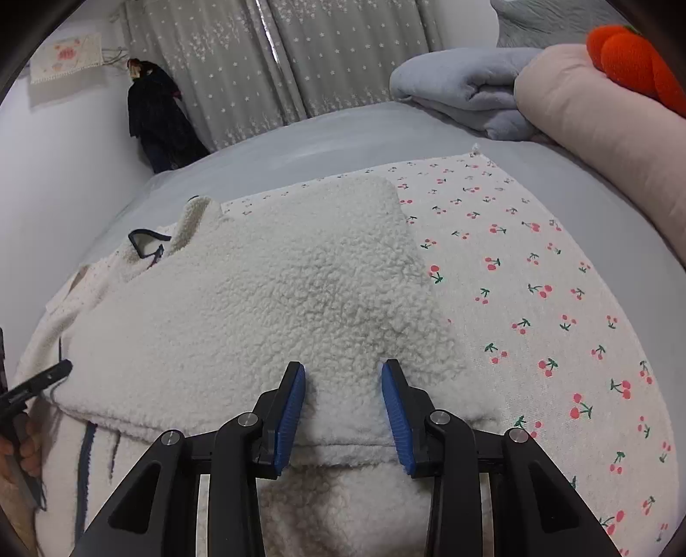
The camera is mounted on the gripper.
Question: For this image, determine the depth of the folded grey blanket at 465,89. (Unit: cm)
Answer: 38.5 centimetres

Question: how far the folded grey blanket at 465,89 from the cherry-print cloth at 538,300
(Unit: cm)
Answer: 47.1 centimetres

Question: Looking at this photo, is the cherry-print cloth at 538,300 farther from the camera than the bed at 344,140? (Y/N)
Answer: N

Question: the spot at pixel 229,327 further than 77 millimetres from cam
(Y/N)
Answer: Y

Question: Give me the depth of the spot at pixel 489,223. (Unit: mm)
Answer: 209 millimetres

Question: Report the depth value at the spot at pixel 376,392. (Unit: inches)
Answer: 4.0 inches

